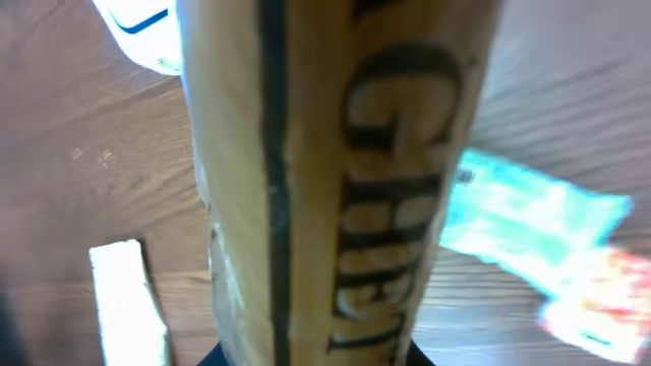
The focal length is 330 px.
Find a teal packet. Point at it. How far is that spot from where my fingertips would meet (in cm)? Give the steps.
Where the fingertips would meet: pixel (321, 302), depth ≈ 9.5 cm
Teal packet: pixel (527, 222), depth ≈ 25.0 cm
Ahead = object depth − fingertip depth = 25.0 − 9.5 = 15.5 cm
Right of the fingertips ≈ 15.7 cm
Down from the fingertips ≈ -0.4 cm
Distance = √(ahead² + right² + down²) = √(15.5² + 15.7² + (-0.4)²) = 22.1 cm
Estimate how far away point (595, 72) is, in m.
0.223
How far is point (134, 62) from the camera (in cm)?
36.1
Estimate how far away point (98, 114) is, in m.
0.392
